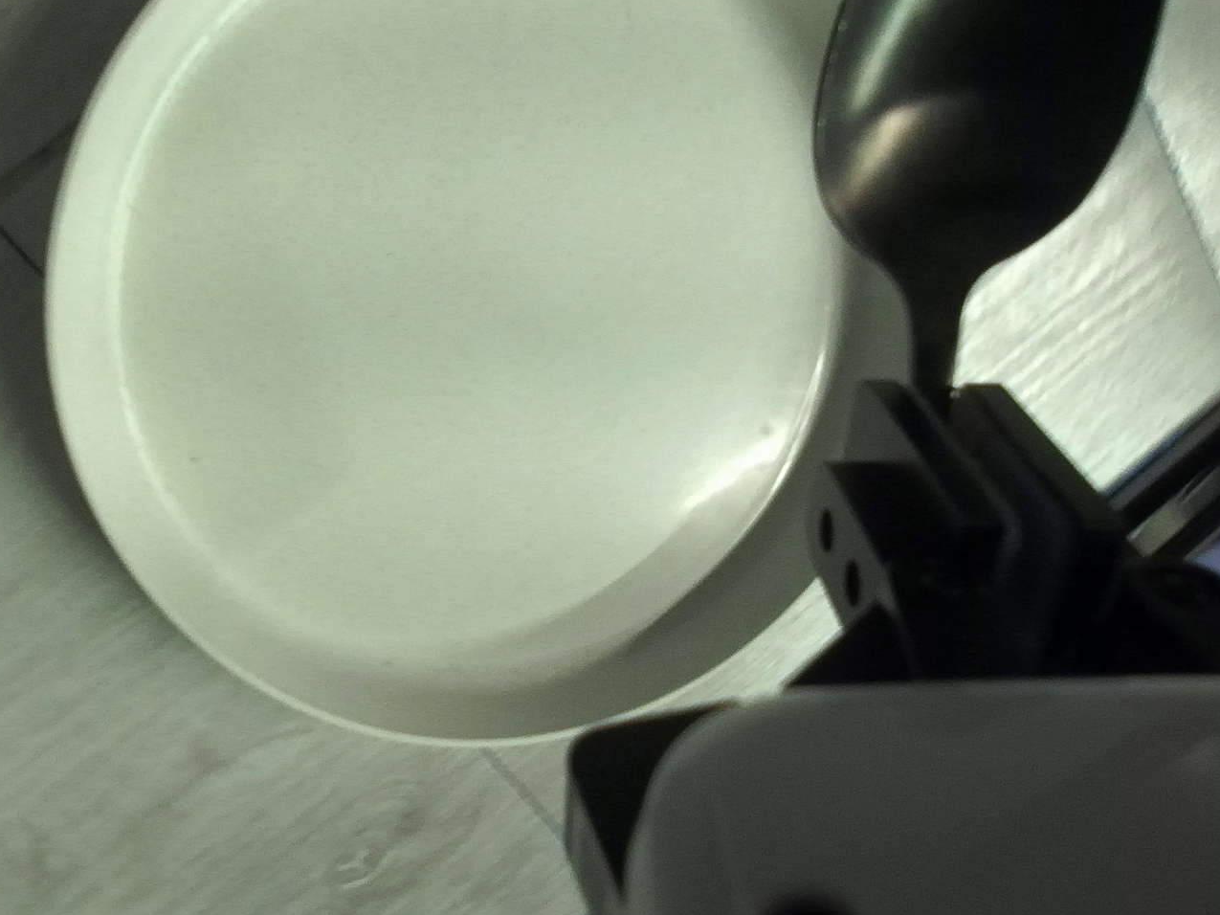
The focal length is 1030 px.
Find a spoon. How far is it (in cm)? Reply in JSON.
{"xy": [984, 99], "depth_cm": 13.7}
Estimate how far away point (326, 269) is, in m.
0.28
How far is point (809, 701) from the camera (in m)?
0.08
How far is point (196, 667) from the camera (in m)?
0.30
